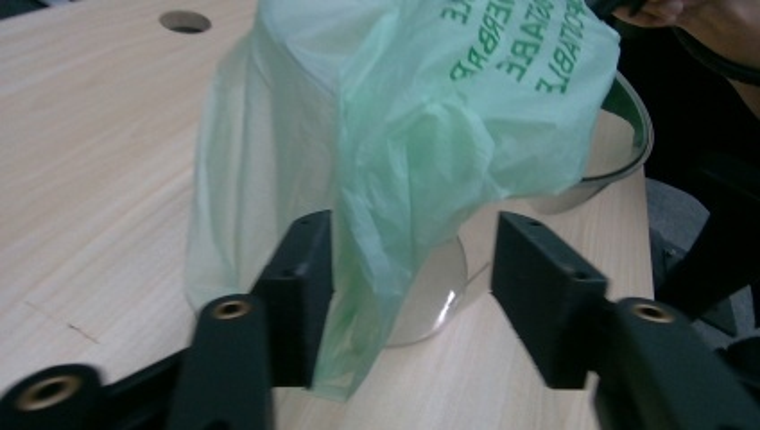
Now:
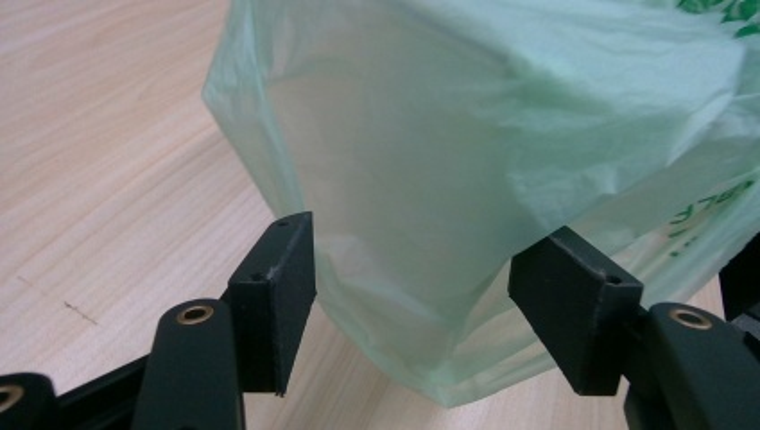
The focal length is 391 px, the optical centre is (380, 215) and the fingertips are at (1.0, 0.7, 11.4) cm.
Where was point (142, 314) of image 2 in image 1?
[138, 333]
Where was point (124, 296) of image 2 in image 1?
[122, 317]
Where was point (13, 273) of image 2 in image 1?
[20, 298]
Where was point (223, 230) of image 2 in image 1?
[209, 256]
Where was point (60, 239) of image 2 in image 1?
[63, 266]
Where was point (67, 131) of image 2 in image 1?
[68, 167]
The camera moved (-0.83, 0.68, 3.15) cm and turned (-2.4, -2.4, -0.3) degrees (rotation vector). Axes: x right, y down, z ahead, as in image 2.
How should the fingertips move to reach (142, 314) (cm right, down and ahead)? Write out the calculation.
Match in image 1: (138, 333)
Lens distortion: small
Corrected for the turn = (138, 333) rotated by (2.4, 2.4, 0.3) degrees = (162, 312)
Parallax in x = 162 − 142 = 20 px
Pixels from centre = 162 − 380 = -218 px
Depth = (focal length × move right − pixels from centre × move ahead) ÷ parallax = (391 × (-0.83) − (-218) × 3.15) ÷ 20 = (-324.53 − (-686.7)) ÷ 20 = 362.17 ÷ 20 = 18.1 cm
Right of the camera = (x − centre x) × depth ÷ focal length = (142 − 380) × 18.1 ÷ 391 = -11.0 cm
Down from the camera = (y − centre y) × depth ÷ focal length = (314 − 215) × 18.1 ÷ 391 = 4.6 cm
From the fingertips = (right, down, depth) − fingertips = (-11.0, 4.6, 18.1) − (1.0, 0.7, 11.4) = (-12.0, 3.9, 6.7) cm
Would the fingertips close on that exact spot? no
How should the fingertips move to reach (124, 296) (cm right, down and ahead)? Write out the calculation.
Match in image 1: (122, 317)
Lens distortion: small
Corrected for the turn = (122, 317) rotated by (2.4, 2.4, 0.3) degrees = (147, 296)
Parallax in x = 147 − 124 = 23 px
Pixels from centre = 147 − 380 = -233 px
Depth = (focal length × move right − pixels from centre × move ahead) ÷ parallax = (391 × (-0.83) − (-233) × 3.15) ÷ 23 = (-324.53 − (-733.95)) ÷ 23 = 409.42 ÷ 23 = 17.8 cm
Right of the camera = (x − centre x) × depth ÷ focal length = (124 − 380) × 17.8 ÷ 391 = -11.7 cm
Down from the camera = (y − centre y) × depth ÷ focal length = (296 − 215) × 17.8 ÷ 391 = 3.7 cm
From the fingertips = (right, down, depth) − fingertips = (-11.7, 3.7, 17.8) − (1.0, 0.7, 11.4) = (-12.7, 3.0, 6.4) cm
Would the fingertips close on that exact spot? no
